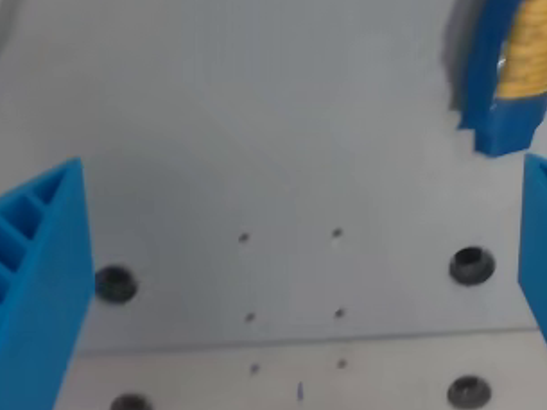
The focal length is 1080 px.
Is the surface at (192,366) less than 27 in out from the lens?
yes
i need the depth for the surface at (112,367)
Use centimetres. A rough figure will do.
45 cm, roughly.
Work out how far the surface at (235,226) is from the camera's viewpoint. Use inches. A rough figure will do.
It's roughly 17 in from the lens.
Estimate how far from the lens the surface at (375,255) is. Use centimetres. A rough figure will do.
About 42 cm from the camera.
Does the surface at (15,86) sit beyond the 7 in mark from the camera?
yes
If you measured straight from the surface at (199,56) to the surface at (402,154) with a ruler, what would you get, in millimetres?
84 mm or so.
